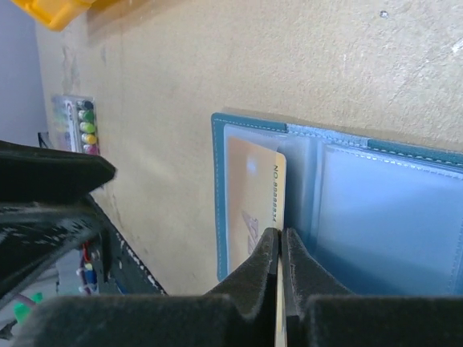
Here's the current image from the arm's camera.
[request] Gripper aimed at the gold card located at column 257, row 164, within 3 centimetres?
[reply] Yes.
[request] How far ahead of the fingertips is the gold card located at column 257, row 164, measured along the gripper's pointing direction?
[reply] Roughly 2.9 centimetres.
